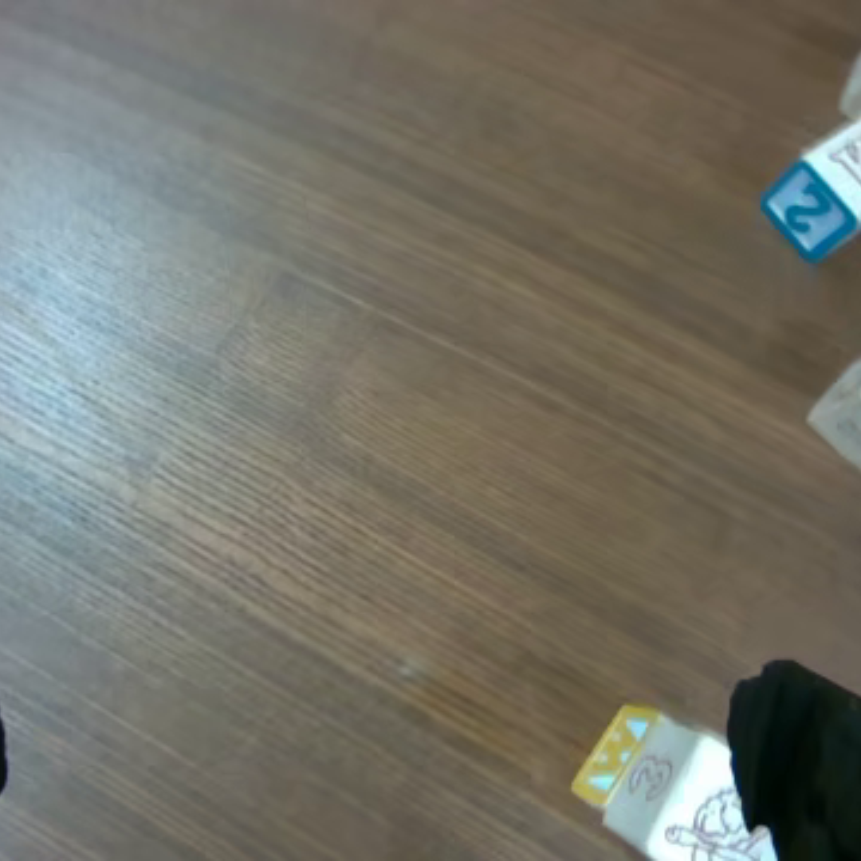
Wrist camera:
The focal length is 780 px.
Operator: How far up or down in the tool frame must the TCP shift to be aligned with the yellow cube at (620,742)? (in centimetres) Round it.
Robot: The up/down move of the end effector in its own frame that lines it up with the yellow cube at (620,742) is 10 centimetres down.
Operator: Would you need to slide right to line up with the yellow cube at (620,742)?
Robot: yes
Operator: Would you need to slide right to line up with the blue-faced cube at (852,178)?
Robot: yes
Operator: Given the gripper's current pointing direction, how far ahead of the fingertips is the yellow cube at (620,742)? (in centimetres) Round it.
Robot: 9 centimetres from the fingertips.
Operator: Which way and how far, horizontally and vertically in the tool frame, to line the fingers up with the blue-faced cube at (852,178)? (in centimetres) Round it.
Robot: Shift 16 centimetres to the right and 4 centimetres up.
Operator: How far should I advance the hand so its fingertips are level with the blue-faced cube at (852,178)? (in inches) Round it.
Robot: 8 inches along the approach axis.
